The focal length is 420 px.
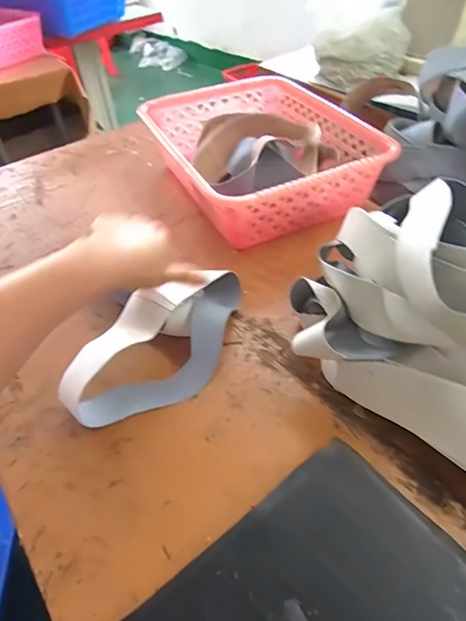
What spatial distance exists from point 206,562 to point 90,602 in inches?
4.12

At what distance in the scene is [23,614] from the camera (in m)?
0.797

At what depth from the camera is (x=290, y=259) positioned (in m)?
0.653

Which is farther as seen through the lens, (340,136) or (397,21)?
(397,21)

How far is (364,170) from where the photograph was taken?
64.2cm

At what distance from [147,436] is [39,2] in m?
1.478

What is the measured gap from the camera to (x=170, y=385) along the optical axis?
497mm

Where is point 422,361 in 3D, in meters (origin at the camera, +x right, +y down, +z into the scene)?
(0.199, 0.054, 0.440)

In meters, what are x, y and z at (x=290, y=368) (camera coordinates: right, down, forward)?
(0.070, 0.071, 0.515)

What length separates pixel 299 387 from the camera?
49.4cm

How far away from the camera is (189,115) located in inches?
33.38

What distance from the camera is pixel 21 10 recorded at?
129.7 cm

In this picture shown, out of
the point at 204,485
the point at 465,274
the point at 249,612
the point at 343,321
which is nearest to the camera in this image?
the point at 249,612

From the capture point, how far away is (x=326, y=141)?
78.3 centimetres

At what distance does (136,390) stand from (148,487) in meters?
0.113

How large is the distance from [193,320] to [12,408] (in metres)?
0.236

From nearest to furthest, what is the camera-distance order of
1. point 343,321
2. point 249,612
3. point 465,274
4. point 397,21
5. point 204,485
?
point 249,612 → point 465,274 → point 204,485 → point 343,321 → point 397,21

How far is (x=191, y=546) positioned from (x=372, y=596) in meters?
0.157

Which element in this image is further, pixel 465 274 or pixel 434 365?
pixel 434 365

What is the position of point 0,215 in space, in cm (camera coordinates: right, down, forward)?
(-43.4, -17.8, 78.1)

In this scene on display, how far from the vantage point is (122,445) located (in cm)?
45.2

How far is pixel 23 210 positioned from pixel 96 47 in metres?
1.310

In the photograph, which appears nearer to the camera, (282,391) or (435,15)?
(282,391)
